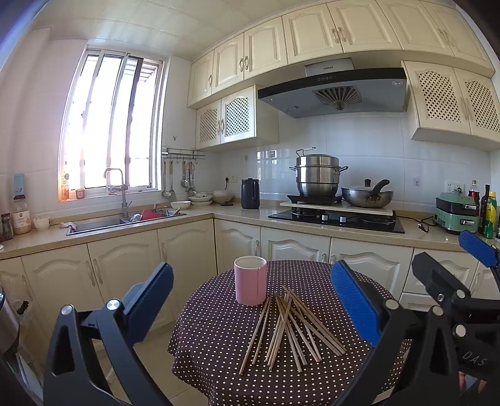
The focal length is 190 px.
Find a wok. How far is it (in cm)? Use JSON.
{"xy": [369, 195], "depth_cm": 80.8}
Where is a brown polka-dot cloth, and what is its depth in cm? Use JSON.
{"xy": [219, 337], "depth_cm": 32.3}
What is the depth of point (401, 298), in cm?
60.5
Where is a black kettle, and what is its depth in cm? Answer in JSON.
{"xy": [250, 194], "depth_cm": 141.6}
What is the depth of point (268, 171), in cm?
168.3
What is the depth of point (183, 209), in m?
1.44
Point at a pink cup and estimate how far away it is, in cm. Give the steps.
Location: (250, 280)
Opposite edges: (234, 280), (266, 280)
Span in the image = 266 − 234 = 32 px
True span ≈ 7.7 cm
Distance from the camera = focal length × true span ÷ span in the image = 190 × 7.7 ÷ 32 = 45.7 cm
